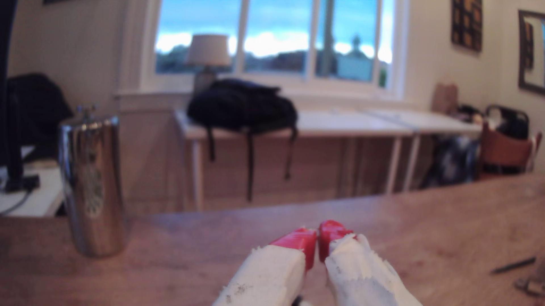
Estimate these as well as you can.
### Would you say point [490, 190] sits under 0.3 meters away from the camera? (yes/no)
No.

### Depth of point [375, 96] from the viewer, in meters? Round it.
It's about 1.79 meters away.

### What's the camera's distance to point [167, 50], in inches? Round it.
It's 53 inches away.

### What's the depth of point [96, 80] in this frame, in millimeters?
1229 millimeters, roughly.

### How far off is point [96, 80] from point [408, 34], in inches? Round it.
It's about 62 inches.

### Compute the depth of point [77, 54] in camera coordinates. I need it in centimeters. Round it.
115 centimeters, roughly.

